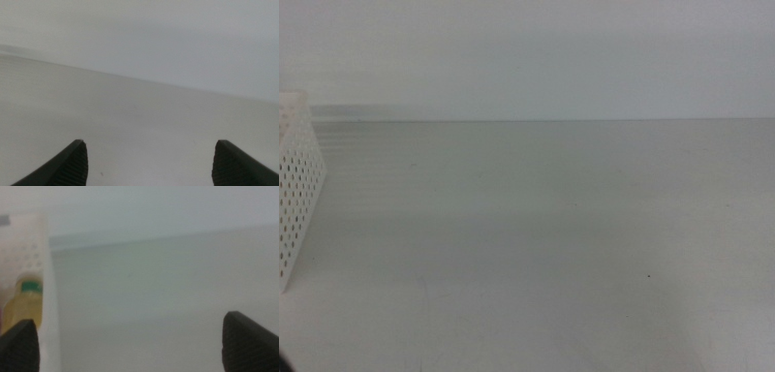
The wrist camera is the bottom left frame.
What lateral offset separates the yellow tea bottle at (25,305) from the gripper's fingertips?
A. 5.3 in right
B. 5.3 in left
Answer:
B
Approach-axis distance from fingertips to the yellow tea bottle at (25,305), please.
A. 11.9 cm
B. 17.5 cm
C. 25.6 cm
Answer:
C
